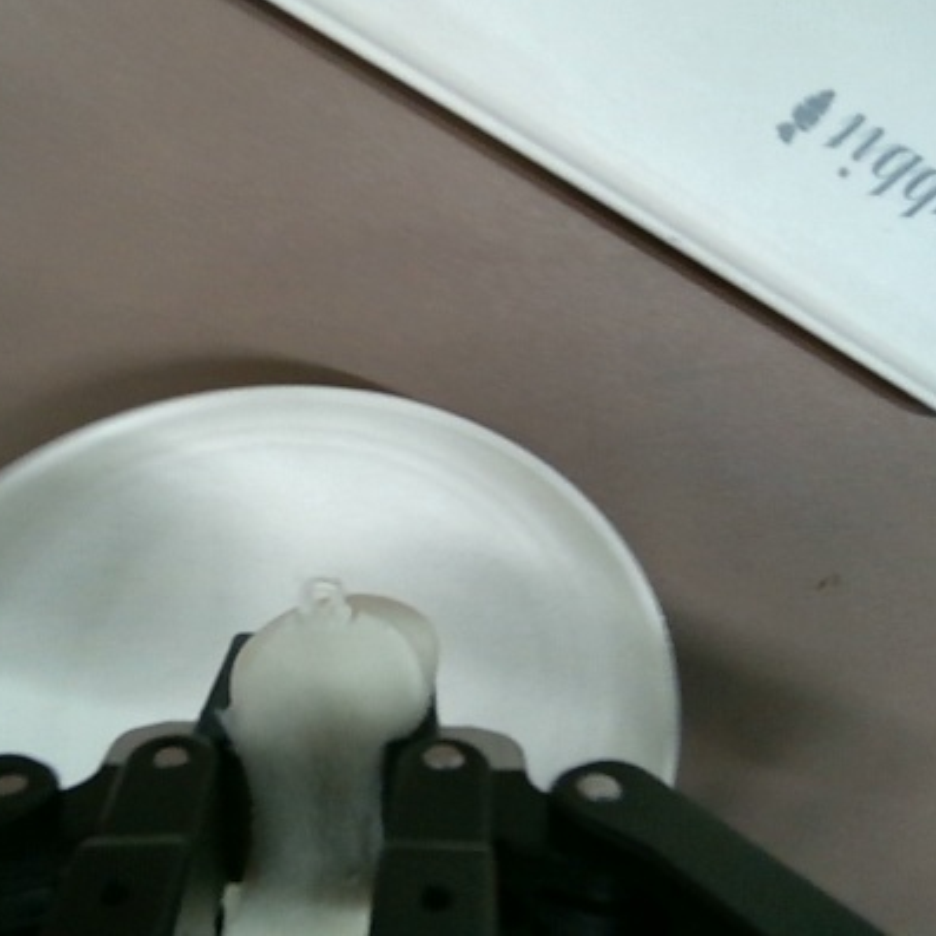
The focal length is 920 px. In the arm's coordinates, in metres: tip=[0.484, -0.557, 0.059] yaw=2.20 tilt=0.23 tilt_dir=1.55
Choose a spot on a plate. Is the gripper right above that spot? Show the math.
Plate: at (48, 583)
Where the gripper would land: (300, 589)
Offset right in the image: about -0.057 m
Offset up in the image: about 0.008 m
Image right, in the arm's axes = (cos(yaw), sin(yaw)) = (cos(2.20), sin(2.20)) = (-0.589, 0.808)
Image up, in the arm's axes = (-sin(yaw), cos(yaw)) = (-0.808, -0.589)
Move = offset right * image right + offset up * image up = -0.057 * (-0.589, 0.808) + 0.008 * (-0.808, -0.589) = (0.027, -0.051) m
Target = tip + move = (0.484, -0.557) + (0.027, -0.051) = (0.511, -0.608) m
Distance to move = sqrt(0.027^2 + (-0.051)^2) = 0.058 m
Lined up (within 0.02 m)? 0.058 >= 0.02, so no
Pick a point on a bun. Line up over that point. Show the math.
Bun: at (328, 722)
Where the gripper would land: (300, 589)
Offset right in the image: about -0.004 m
Offset up in the image: about 0.027 m, after correcting for the viewing angle (in raw pixels, the point is below the landing spot)
Image right, in the arm's axes = (cos(yaw), sin(yaw)) = (cos(2.20), sin(2.20)) = (-0.589, 0.808)
Image up, in the arm's axes = (-sin(yaw), cos(yaw)) = (-0.808, -0.589)
Move = offset right * image right + offset up * image up = -0.004 * (-0.589, 0.808) + 0.027 * (-0.808, -0.589) = (-0.019, -0.019) m
Target = tip + move = (0.484, -0.557) + (-0.019, -0.019) = (0.465, -0.576) m
Distance to move = sqrt((-0.019)^2 + (-0.019)^2) = 0.027 m
Lined up already (within 0.02 m)? 0.027 >= 0.02, so no
